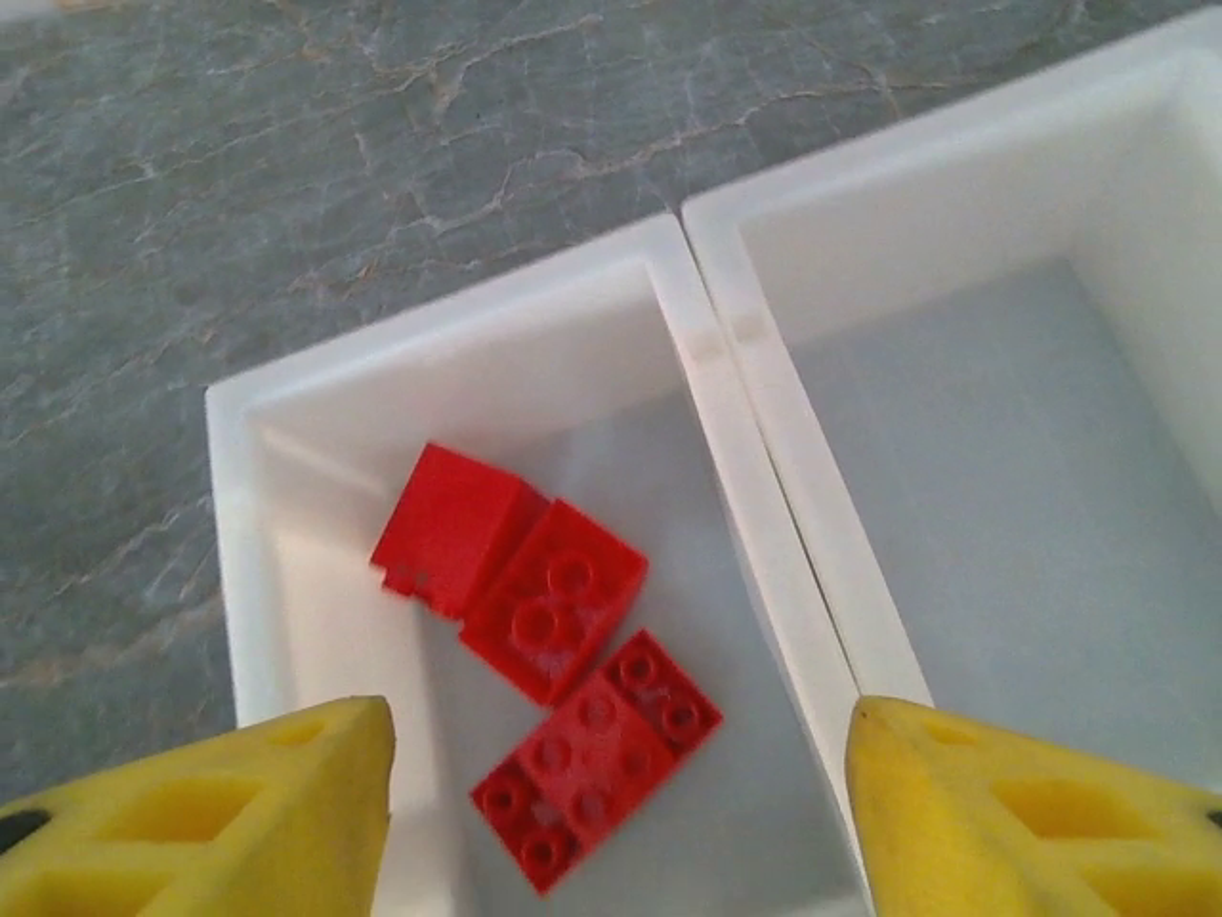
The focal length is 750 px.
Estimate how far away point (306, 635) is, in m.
0.170
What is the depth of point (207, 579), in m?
0.253
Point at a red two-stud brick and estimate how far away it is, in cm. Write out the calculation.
Pixel: (464, 514)
Endpoints: (425, 600), (490, 466)
Size in pixels = sqrt((490 - 425)^2 + (600 - 466)^2) = 149 px
True size: about 4.0 cm
Distance = focal length * true size / size in pixels = 750 * 4.0 / 149 = 20.1 cm
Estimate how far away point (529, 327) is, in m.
0.174
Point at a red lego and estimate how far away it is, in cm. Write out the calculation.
Pixel: (562, 593)
Endpoints: (503, 672), (608, 534)
Size in pixels = sqrt((608 - 503)^2 + (672 - 534)^2) = 173 px
True size: about 4.5 cm
Distance = focal length * true size / size in pixels = 750 * 4.5 / 173 = 19.5 cm
